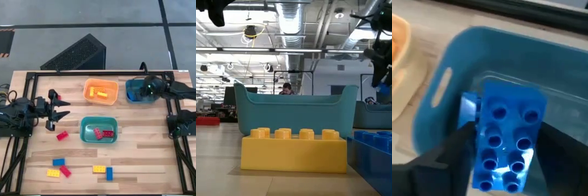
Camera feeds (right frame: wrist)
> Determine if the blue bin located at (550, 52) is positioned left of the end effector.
No.
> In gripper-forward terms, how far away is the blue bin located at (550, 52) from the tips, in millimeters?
96 mm or so.
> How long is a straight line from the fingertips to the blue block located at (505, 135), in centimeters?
About 1.9 cm.
